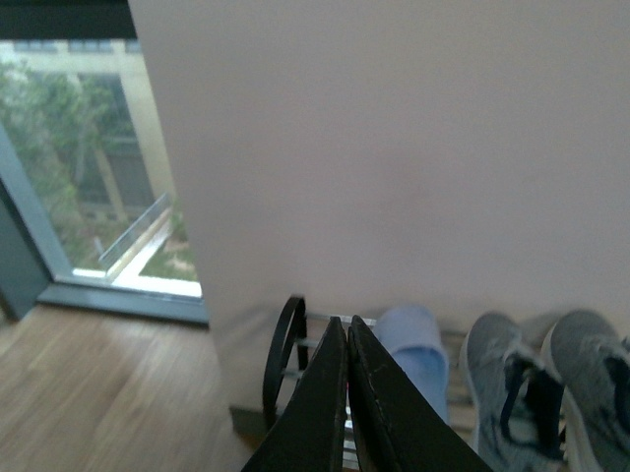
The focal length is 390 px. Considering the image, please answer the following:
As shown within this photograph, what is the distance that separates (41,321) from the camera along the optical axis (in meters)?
1.430

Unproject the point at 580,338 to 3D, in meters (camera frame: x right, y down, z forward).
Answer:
(0.352, 0.130, 0.516)

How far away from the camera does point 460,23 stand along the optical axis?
1.326 feet

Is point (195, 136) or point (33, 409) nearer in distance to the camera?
point (195, 136)

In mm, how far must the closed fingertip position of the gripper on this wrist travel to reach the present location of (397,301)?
554

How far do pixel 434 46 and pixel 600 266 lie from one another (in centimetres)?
37.8

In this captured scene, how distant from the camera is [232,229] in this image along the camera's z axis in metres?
0.618

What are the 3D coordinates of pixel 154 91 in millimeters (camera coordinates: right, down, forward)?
(-211, -195, 509)

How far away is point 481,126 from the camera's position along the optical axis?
1.504 feet

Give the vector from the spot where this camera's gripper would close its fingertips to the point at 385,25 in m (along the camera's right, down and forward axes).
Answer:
(0.067, -0.253, 0.316)

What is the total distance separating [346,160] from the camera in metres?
0.513

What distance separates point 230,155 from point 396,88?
23.6 centimetres

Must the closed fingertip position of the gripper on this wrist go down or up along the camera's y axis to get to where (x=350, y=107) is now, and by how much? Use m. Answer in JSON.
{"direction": "up", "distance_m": 0.183}

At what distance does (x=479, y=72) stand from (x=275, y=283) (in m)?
0.432

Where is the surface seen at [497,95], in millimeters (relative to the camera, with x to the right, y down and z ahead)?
(205, -163, 437)

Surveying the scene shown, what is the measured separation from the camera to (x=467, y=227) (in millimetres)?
536

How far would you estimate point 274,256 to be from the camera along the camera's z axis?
24.89 inches

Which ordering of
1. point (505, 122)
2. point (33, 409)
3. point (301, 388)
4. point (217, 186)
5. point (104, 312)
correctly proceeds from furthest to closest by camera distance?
point (104, 312), point (33, 409), point (217, 186), point (505, 122), point (301, 388)

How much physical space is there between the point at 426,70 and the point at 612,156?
24.2 centimetres

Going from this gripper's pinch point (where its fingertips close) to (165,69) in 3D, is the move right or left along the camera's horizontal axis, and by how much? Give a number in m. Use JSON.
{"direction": "left", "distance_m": 0.195}

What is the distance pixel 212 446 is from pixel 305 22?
1014mm

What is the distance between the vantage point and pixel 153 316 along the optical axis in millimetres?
1415

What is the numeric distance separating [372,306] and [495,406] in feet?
0.849

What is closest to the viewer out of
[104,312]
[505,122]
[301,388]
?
[301,388]

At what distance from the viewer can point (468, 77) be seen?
43.1 centimetres

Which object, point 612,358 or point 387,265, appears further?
point 387,265
